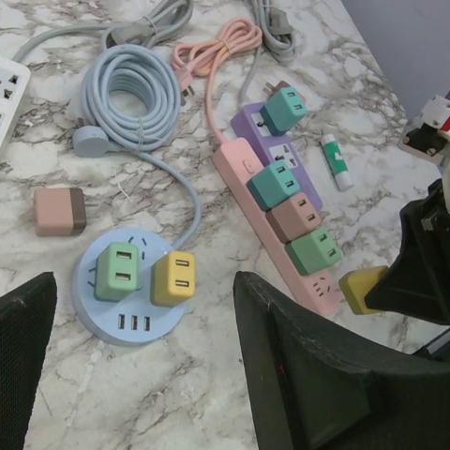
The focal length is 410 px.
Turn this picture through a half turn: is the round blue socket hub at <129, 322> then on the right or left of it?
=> right
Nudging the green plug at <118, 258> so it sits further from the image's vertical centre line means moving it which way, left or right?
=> left
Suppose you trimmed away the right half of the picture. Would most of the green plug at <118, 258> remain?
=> yes
